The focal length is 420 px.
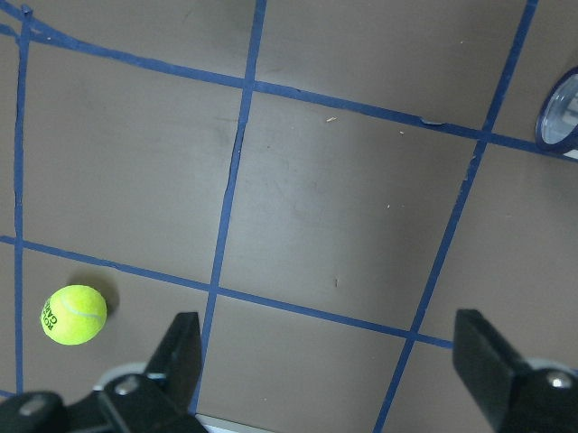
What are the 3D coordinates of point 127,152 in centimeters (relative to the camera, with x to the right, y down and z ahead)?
(-18.1, -6.8, 45.2)

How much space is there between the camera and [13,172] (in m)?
0.47

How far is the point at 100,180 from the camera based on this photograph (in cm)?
46.6

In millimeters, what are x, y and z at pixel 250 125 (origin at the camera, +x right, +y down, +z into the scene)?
(-47, -91, 432)

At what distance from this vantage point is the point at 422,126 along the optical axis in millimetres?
417

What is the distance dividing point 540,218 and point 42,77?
0.54 metres

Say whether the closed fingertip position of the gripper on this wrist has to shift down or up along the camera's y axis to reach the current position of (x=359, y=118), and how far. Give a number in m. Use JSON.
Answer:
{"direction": "up", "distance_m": 0.135}

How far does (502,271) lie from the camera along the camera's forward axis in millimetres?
457

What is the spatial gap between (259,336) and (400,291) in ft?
0.58

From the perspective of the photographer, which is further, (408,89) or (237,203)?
(237,203)

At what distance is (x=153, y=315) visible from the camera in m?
0.52

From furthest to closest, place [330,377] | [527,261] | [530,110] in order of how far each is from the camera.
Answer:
[330,377] → [527,261] → [530,110]

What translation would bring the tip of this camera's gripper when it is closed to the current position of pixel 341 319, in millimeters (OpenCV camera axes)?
(42, 84, 335)

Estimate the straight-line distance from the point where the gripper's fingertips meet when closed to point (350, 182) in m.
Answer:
0.29

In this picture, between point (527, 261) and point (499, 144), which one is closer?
point (499, 144)

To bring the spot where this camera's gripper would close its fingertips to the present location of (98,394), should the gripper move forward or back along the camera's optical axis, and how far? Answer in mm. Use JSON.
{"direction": "back", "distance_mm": 63}

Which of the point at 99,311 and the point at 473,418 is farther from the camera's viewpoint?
the point at 473,418

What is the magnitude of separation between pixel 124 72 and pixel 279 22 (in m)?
0.17

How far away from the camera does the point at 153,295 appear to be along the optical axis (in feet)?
1.66

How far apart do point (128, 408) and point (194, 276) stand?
1.352 feet

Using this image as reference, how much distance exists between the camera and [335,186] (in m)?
0.44

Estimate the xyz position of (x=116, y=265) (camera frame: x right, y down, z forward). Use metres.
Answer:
(-0.213, 0.060, 0.498)

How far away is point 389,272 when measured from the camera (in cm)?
47.0

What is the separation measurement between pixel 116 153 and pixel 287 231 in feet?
0.66

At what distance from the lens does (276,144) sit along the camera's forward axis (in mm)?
436

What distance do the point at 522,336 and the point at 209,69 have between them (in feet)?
1.48

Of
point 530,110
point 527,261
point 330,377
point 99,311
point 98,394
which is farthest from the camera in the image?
point 330,377
